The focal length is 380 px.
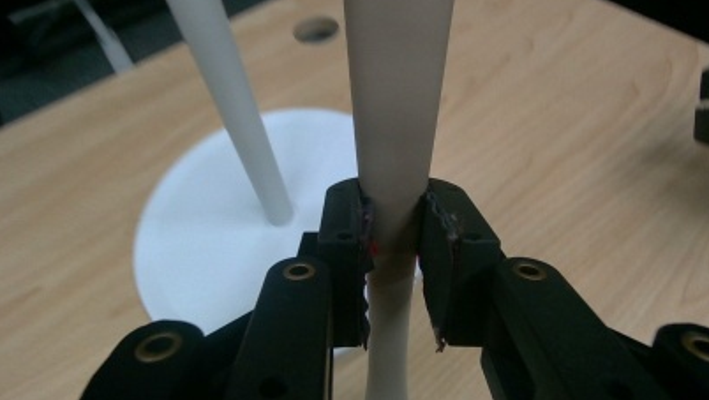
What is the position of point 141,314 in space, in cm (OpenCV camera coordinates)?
(-14.4, 7.8, 25.9)

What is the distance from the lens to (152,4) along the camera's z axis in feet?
4.966

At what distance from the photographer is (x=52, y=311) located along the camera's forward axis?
0.872 ft

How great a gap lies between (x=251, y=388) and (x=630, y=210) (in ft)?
1.000

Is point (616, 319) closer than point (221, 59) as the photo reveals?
No

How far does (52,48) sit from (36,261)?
4.992 ft

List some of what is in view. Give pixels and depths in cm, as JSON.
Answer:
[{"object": "pale utensil handle", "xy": [397, 101], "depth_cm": 7.5}]

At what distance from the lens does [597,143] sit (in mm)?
302

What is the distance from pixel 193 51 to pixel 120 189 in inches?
8.01

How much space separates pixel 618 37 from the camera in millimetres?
368

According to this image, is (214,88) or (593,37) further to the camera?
(593,37)

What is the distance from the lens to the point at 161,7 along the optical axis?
1.519 metres

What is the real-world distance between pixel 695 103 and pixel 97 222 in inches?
19.68

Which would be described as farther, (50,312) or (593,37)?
(593,37)

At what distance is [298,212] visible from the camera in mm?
280

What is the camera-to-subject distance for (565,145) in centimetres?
30.4

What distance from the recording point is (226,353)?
0.065 meters

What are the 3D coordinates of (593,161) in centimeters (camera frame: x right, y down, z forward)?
(18.5, -3.0, 29.4)
